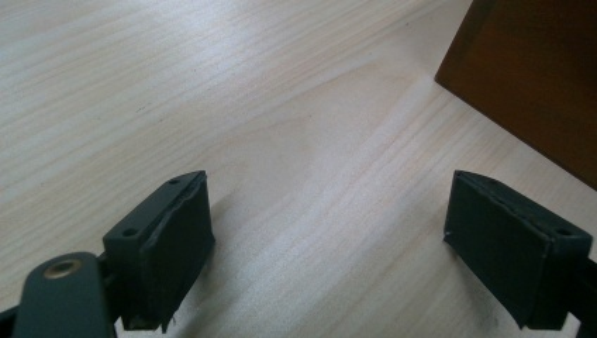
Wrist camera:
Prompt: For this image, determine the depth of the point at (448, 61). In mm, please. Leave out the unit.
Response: 127

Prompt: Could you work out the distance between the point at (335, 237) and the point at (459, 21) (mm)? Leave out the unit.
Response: 133

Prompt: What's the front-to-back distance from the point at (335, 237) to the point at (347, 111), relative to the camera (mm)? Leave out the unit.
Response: 26

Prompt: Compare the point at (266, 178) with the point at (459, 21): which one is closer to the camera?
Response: point at (266, 178)

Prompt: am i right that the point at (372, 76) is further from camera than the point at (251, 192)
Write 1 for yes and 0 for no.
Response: 1

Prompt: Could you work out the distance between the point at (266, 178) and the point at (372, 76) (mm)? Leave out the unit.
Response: 68

